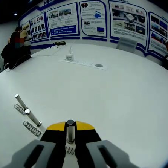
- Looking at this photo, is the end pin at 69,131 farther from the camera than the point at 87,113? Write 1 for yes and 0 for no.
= 0
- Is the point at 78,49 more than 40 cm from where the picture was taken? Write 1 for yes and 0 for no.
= 1
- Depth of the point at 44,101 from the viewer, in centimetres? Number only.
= 20.8
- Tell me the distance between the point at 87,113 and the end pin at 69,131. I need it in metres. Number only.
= 0.085
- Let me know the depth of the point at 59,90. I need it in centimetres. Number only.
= 25.0
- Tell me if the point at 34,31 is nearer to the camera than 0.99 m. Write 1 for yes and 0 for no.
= 0
